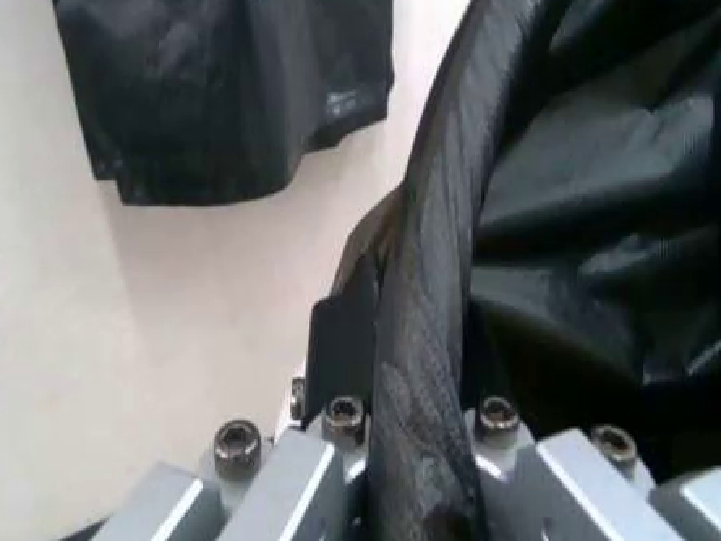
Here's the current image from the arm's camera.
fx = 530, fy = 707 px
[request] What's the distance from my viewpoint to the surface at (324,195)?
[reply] 21.2 in.
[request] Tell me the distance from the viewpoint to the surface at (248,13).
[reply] 12.4 in.
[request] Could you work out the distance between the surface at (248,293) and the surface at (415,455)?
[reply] 18.5 in.
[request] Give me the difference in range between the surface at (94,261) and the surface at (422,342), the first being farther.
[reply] 13.8 in.
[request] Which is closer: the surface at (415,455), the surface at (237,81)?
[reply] The surface at (415,455).
